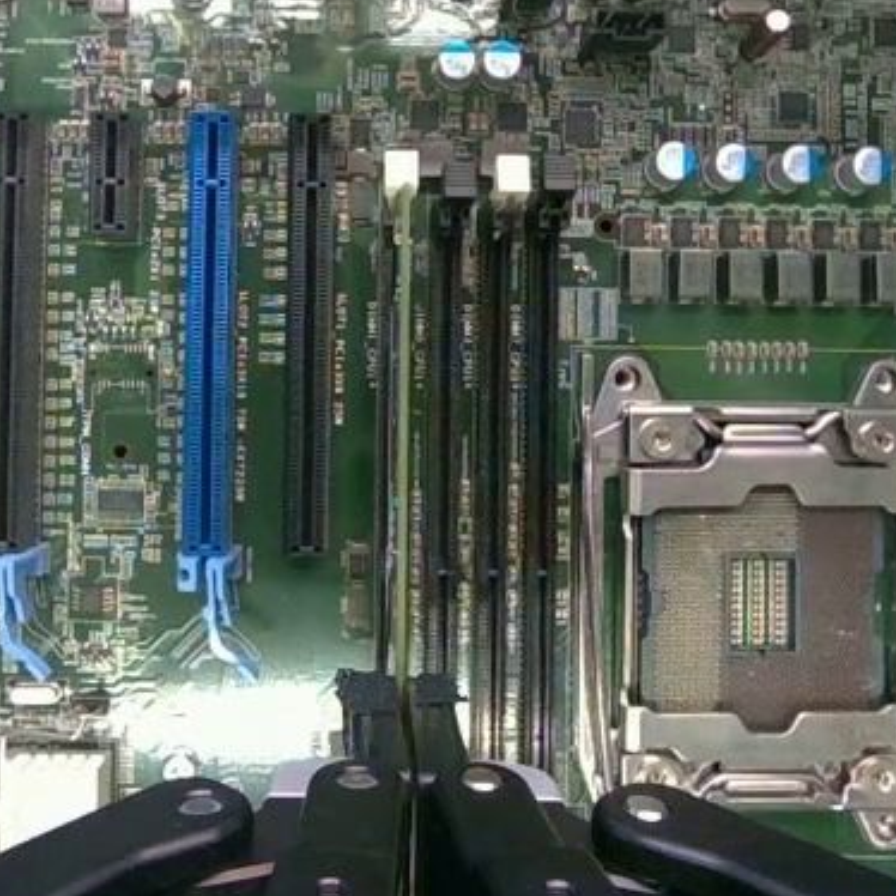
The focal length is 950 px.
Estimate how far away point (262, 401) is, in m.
0.20
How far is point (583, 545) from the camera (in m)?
0.20
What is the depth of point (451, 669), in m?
0.20
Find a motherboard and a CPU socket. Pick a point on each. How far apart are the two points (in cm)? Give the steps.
Motherboard: at (240, 319), depth ≈ 20.0 cm
CPU socket: at (777, 640), depth ≈ 19.6 cm
Difference in the image plane ≈ 13.1 cm
Depth difference = 20.0 − 19.6 = 0.4 cm
Distance = √(difference in the image plane² + depth difference²) = √(13.1² + 0.4²) = 13.1 cm
